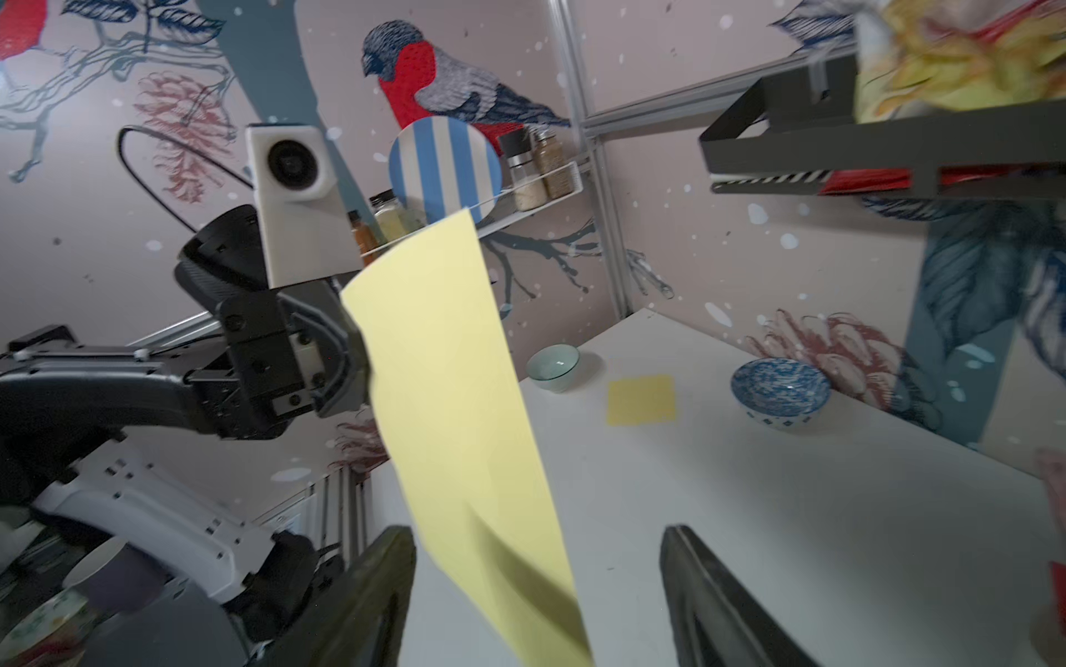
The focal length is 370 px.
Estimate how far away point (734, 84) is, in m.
0.476
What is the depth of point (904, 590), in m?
0.357
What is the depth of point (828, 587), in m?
0.377
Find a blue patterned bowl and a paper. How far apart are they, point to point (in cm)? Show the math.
Blue patterned bowl: pixel (783, 390), depth ≈ 56.8 cm
Paper: pixel (642, 401), depth ≈ 67.0 cm
Difference in the image plane ≈ 18.8 cm
Depth difference = 67.0 - 56.8 = 10.2 cm
Straight-line distance = √(difference in the image plane² + depth difference²) = √(18.8² + 10.2²) = 21.4 cm
